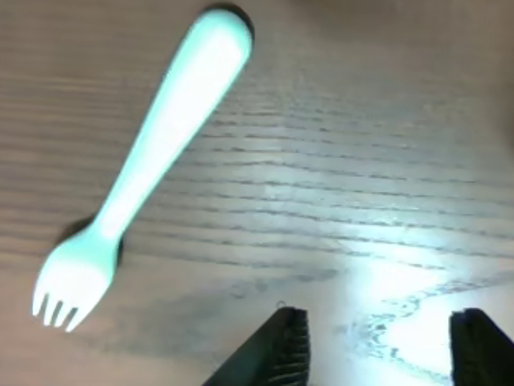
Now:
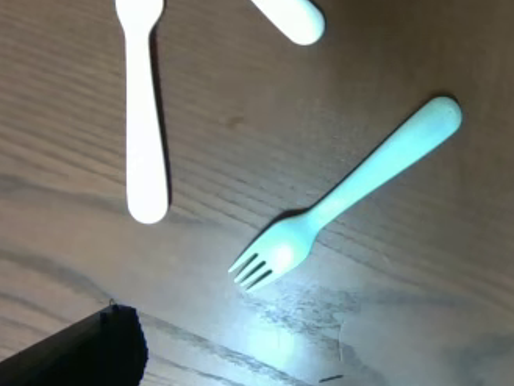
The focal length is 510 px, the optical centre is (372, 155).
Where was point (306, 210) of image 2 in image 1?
[91, 219]
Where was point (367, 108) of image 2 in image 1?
[113, 58]
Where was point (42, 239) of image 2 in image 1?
out of view
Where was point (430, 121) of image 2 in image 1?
[207, 52]
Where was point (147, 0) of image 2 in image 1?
out of view
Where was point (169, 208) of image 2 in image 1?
out of view
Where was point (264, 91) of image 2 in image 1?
out of view
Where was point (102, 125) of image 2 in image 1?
out of view
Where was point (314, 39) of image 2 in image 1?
out of view
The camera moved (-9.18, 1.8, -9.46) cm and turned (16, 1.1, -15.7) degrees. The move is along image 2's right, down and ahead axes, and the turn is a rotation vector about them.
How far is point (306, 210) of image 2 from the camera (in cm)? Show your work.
Same point in image 1: (91, 219)
Lens distortion: small
Without the rotation = (91, 219) rotated by (-16, -1.1, 15.7) degrees = (35, 284)
Shift in x = 35 - 306 = -271 px
Pixels from centre = 35 - 372 = -337 px
Depth = (focal length * move right - pixels from centre * move ahead) / shift = (510 * (-9.18) - (-337) * (-9.46)) / (-271) = (-4681.8 - 3188.02) / (-271) = -7869.82 / (-271) = 29.0 cm
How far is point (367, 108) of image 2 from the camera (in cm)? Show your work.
Same point in image 1: (113, 58)
Lens distortion: small
Without the rotation = (113, 58) rotated by (-16, -1.1, 15.7) degrees = (125, 133)
Shift in x = 125 - 367 = -242 px
Pixels from centre = 125 - 372 = -247 px
Depth = (focal length * move right - pixels from centre * move ahead) / shift = (510 * (-9.18) - (-247) * (-9.46)) / (-242) = (-4681.8 - 2336.62) / (-242) = -7018.42 / (-242) = 29.0 cm
